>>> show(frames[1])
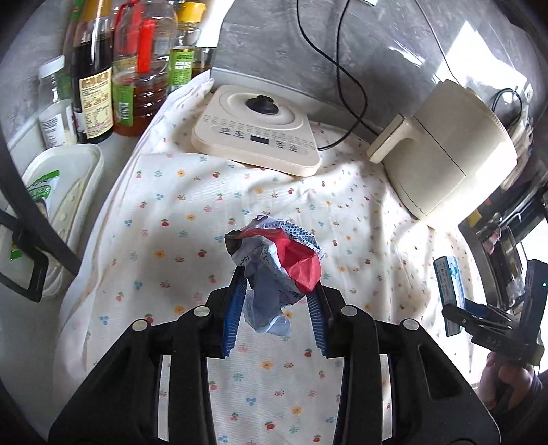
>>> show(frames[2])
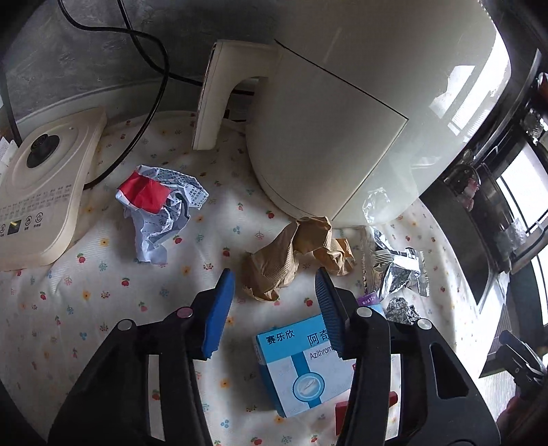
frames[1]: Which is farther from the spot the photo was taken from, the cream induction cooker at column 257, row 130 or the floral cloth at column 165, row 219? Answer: cream induction cooker
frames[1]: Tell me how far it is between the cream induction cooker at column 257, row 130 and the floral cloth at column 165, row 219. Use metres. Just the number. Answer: 0.170
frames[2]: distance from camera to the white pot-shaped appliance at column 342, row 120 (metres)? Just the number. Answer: 0.113
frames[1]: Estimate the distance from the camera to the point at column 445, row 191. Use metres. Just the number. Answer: 0.263
